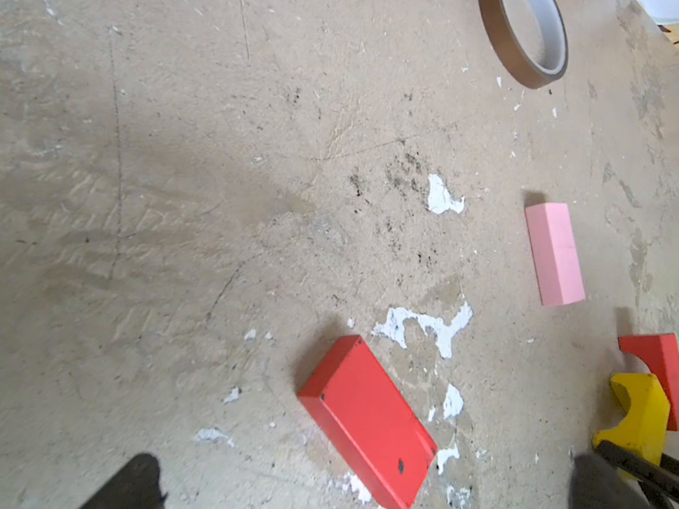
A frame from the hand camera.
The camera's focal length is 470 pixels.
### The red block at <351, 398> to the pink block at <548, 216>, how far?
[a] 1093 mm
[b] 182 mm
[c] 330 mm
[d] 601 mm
[b] 182 mm

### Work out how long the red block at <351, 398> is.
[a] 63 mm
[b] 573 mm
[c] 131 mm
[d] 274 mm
[a] 63 mm

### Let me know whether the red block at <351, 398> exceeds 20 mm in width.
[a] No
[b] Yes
[b] Yes

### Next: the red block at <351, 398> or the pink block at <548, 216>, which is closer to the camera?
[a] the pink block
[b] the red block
[b] the red block

